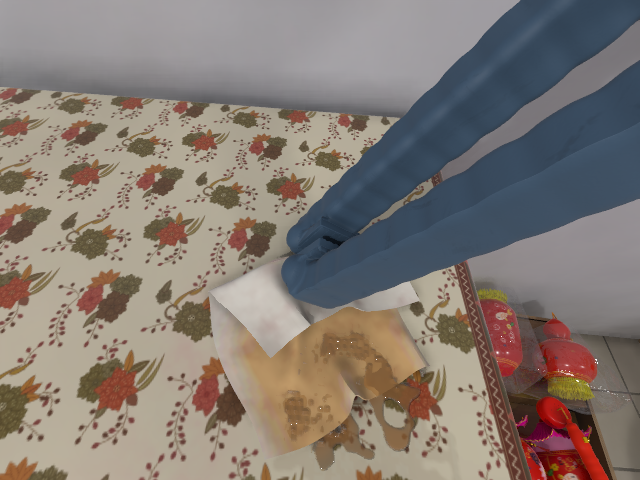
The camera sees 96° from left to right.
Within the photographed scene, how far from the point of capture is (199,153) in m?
0.30

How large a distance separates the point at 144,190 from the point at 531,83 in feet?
0.95

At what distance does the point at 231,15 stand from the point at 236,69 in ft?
0.18

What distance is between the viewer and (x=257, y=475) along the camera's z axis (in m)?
0.16

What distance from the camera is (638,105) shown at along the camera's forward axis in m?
0.07

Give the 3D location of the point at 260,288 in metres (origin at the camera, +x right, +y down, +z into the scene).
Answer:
(-0.043, 0.035, 0.208)

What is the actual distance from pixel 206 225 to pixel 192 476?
17.2 cm

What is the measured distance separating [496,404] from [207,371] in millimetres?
192

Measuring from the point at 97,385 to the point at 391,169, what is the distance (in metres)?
0.22

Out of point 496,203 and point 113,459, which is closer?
point 496,203

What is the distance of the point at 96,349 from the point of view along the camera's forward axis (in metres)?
0.19

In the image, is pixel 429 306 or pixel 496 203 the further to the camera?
pixel 429 306

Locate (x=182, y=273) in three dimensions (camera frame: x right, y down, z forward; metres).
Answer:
(-0.107, 0.026, 0.226)

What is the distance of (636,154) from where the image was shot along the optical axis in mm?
75

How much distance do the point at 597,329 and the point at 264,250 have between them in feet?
4.13

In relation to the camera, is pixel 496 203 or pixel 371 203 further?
pixel 371 203

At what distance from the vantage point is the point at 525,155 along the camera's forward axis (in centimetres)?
9.0

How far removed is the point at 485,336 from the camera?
8.60 inches

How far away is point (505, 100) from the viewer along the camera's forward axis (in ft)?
0.42

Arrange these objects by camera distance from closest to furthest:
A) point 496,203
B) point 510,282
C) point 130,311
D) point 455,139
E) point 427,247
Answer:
point 496,203
point 427,247
point 455,139
point 130,311
point 510,282

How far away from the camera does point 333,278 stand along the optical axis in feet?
0.53

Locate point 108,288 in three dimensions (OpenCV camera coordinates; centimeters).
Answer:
(-15.7, 3.6, 21.5)

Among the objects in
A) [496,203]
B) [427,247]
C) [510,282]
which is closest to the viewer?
[496,203]
